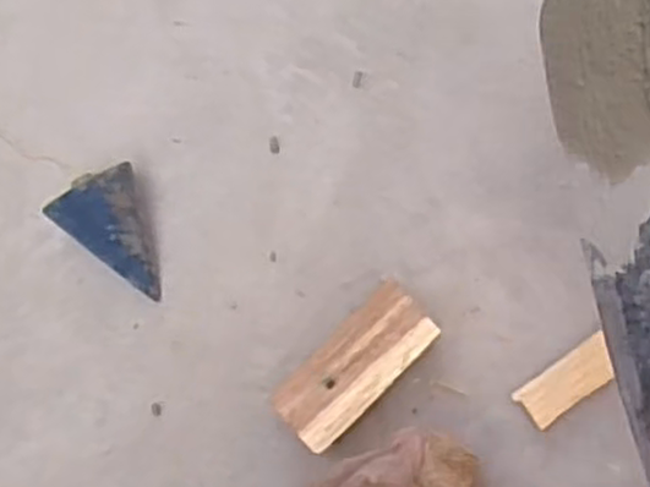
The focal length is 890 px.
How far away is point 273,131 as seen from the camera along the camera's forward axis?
469 mm

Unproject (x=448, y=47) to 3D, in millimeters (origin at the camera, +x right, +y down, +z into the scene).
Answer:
(66, -105, 473)

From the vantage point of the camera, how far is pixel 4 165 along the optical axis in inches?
18.54

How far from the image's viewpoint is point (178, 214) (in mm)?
462

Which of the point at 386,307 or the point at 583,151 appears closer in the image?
the point at 583,151

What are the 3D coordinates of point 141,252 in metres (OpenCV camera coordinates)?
(-0.090, 0.005, 0.440)

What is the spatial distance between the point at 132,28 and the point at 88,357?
177 millimetres

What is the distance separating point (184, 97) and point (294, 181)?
0.077 m

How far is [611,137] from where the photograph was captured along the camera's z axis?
13.05 inches

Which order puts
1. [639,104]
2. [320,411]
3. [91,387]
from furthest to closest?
[91,387]
[320,411]
[639,104]

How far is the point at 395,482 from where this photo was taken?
322 mm

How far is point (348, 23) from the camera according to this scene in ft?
1.587

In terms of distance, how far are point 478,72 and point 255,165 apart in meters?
0.128

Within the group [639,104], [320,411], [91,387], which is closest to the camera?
[639,104]

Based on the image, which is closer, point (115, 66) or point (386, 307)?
point (386, 307)

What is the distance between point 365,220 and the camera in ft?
1.497

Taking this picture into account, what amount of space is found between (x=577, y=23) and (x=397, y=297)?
147 millimetres

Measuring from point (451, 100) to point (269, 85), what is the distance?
97mm

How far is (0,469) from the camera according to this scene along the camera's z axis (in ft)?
1.428

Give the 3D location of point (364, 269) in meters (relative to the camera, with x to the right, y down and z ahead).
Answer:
(0.020, 0.013, 0.452)

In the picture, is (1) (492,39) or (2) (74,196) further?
(1) (492,39)

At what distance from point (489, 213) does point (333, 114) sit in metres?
0.097

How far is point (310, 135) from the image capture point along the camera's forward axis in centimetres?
46.8
